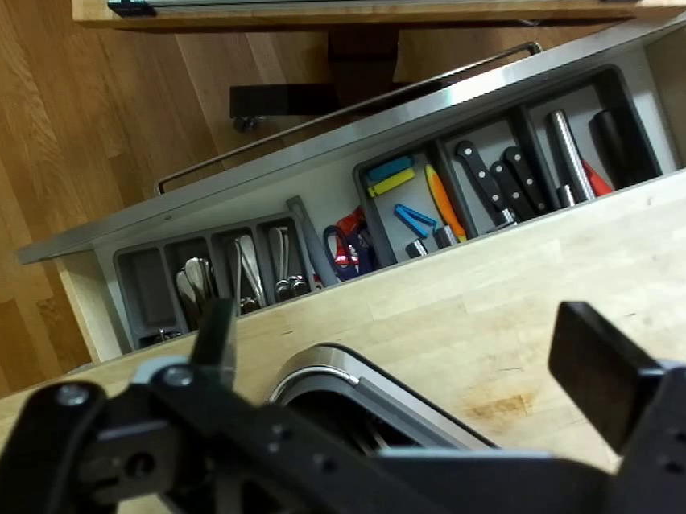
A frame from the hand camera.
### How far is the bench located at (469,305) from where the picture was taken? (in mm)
607mm.

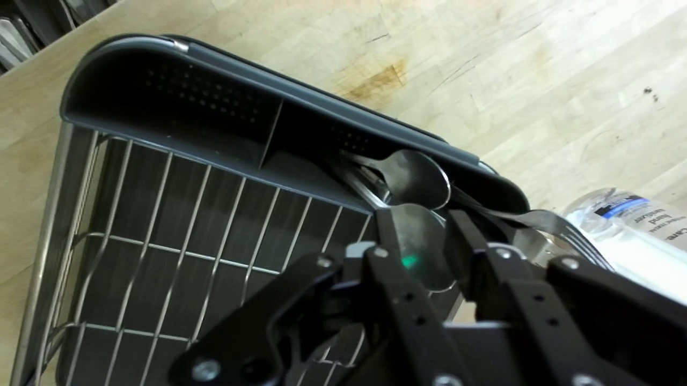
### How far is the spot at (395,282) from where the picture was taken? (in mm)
103mm.

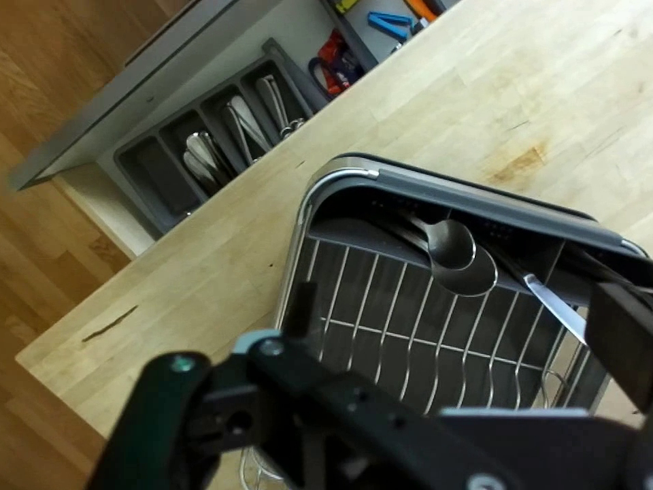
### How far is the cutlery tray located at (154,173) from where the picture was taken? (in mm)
710mm.

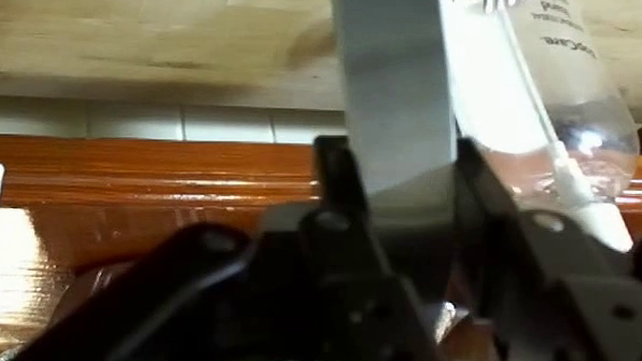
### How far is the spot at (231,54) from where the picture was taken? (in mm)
576mm.

